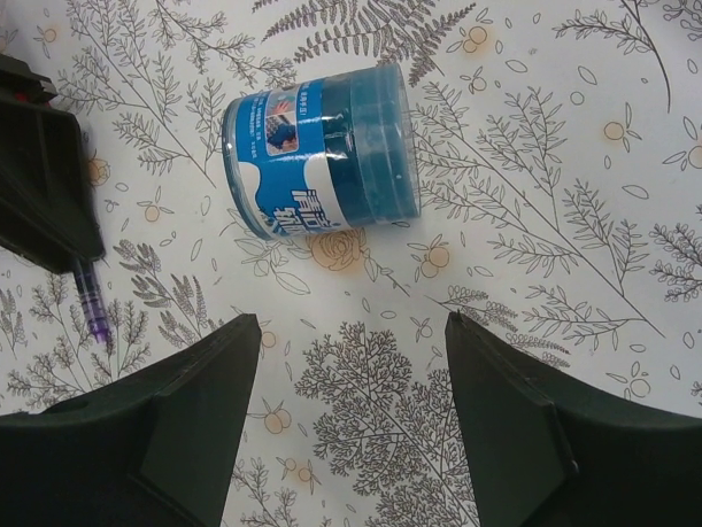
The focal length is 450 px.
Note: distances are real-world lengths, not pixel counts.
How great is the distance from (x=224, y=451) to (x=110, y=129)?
0.223m

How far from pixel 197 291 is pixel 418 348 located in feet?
0.404

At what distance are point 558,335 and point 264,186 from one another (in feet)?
0.482

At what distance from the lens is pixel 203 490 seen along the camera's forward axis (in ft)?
0.321

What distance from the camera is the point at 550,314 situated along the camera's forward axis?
207 millimetres

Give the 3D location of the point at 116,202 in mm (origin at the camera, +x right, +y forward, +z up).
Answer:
(-135, 260, 35)

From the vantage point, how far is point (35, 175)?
0.230 metres

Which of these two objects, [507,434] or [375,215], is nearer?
[507,434]

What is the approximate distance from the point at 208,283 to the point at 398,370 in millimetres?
111

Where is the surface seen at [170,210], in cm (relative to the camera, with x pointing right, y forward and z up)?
(-10.0, 25.2, 2.9)

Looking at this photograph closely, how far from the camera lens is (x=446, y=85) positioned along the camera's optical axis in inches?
8.69

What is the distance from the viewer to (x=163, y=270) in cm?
25.2

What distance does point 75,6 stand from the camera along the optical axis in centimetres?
27.0

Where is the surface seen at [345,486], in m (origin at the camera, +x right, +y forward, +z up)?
(-0.003, 0.226, -0.112)

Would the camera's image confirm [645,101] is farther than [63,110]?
No

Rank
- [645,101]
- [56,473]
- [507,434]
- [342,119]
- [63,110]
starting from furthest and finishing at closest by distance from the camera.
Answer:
[63,110] > [645,101] > [342,119] > [507,434] > [56,473]

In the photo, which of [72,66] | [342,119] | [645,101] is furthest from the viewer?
[72,66]

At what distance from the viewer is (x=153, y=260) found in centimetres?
25.3

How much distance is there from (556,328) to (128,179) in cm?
24.2

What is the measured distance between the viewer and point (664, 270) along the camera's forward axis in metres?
0.197

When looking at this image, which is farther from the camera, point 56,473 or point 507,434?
point 507,434

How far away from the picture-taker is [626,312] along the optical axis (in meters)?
0.200

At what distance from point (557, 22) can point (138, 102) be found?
8.88 inches
